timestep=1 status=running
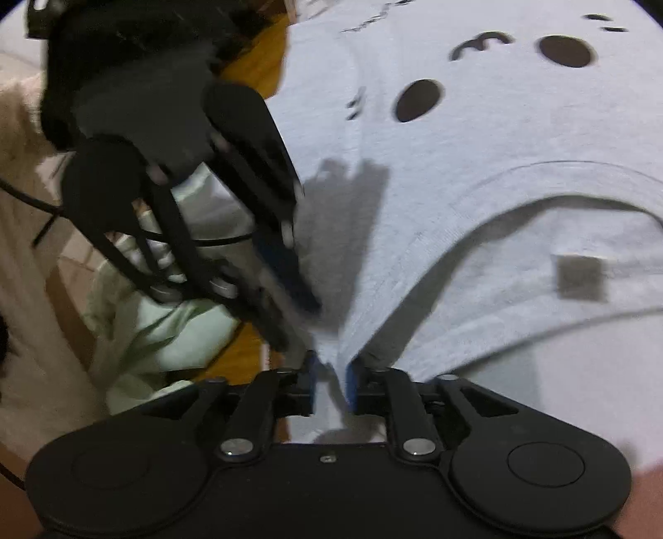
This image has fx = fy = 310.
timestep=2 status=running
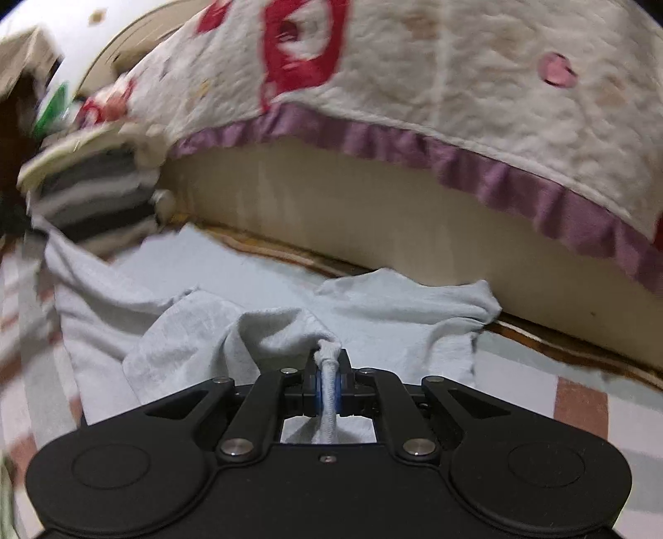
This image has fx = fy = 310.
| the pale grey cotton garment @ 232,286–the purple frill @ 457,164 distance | 12.8 inches |
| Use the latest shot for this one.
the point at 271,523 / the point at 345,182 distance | 15.9 inches |
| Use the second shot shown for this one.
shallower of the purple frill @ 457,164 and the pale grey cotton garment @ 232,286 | the purple frill |
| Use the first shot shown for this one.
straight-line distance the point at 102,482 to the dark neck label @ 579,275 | 7.1 inches |
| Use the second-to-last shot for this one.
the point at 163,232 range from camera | 5.6 inches |
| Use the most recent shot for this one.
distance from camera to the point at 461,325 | 11.5 inches |
